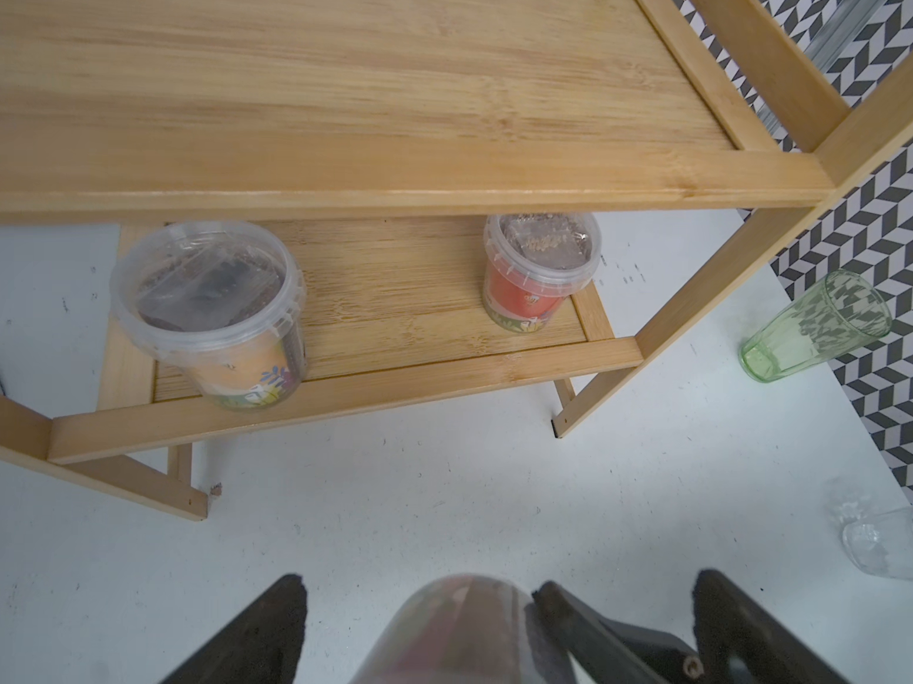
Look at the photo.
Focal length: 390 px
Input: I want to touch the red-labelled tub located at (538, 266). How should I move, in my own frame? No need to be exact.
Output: right by 3 centimetres, up by 3 centimetres, forward by 16 centimetres
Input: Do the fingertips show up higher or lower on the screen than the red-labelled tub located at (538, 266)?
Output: lower
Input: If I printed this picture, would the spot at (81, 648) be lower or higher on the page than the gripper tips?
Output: lower
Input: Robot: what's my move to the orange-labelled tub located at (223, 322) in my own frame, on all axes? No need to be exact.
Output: left by 11 centimetres, up by 3 centimetres, forward by 9 centimetres
